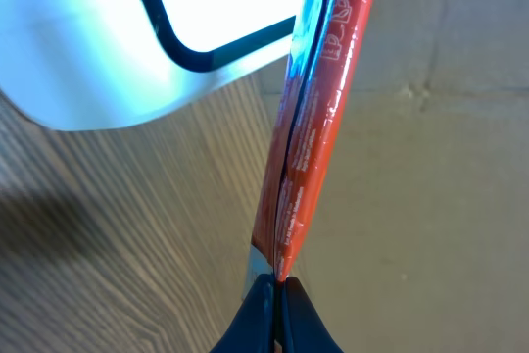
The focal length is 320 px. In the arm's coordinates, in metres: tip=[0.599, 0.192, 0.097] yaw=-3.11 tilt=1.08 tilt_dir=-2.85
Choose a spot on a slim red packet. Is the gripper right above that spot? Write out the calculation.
Slim red packet: at (330, 23)
Where the gripper would land: (87, 230)
Offset right in the picture ~ 0.000 m
Offset up in the picture ~ 0.073 m
Picture right, in the arm's axes = (cos(yaw), sin(yaw)) = (cos(-3.11), sin(-3.11)) = (-1.000, -0.032)
Picture up, in the arm's axes = (-sin(yaw), cos(yaw)) = (0.032, -1.000)
Move = offset right * picture right + offset up * picture up = 0.000 * (-1.000, -0.032) + 0.073 * (0.032, -1.000) = (0.002, -0.073) m
Target = tip + move = (0.599, 0.192) + (0.002, -0.073) = (0.601, 0.119) m
Length of the move = sqrt(0.002**2 + (-0.073)**2) = 0.073 m
Lined up (within 0.02 m)? 0.073 >= 0.02, so no
